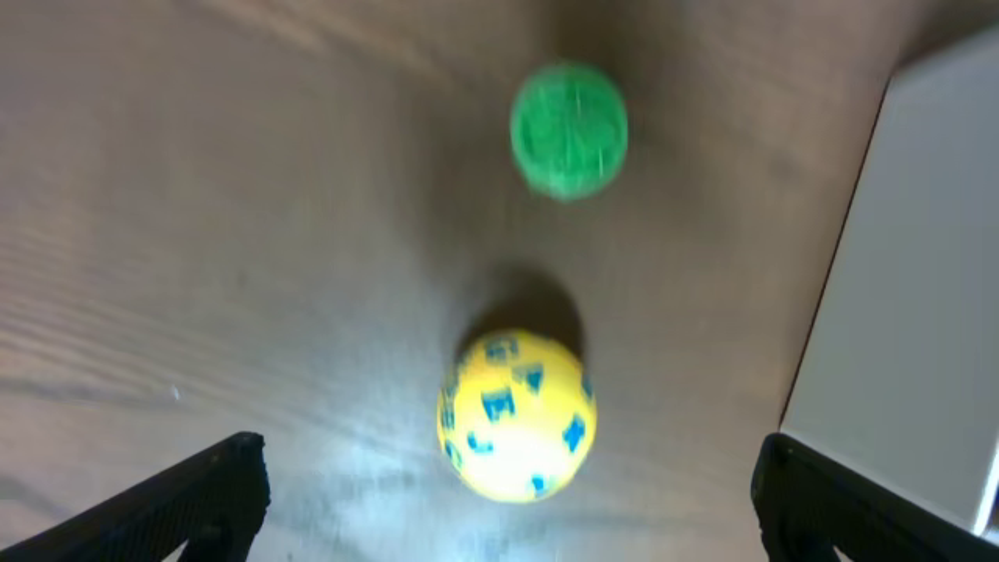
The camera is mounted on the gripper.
To grasp the yellow blue-lettered ball, the gripper must open about 6 cm.
The scene depth at the green ribbed disc is 22 cm.
The camera sees the yellow blue-lettered ball at a depth of 18 cm.
